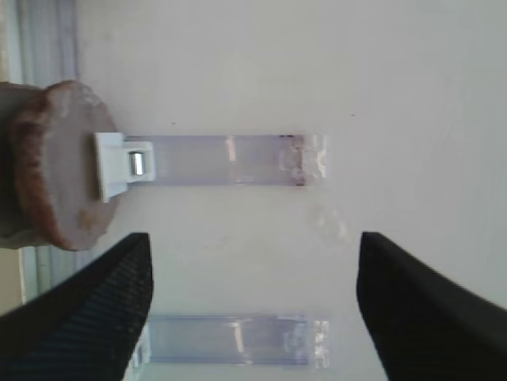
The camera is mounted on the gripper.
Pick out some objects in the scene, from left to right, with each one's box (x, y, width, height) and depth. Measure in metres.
1. brown round object: [10, 81, 108, 169], 0.178 m
2. white plastic clip: [95, 133, 60, 69], 0.221 m
3. clear plastic strip: [126, 135, 200, 51], 0.260 m
4. clear plastic strip: [149, 315, 166, 52], 0.273 m

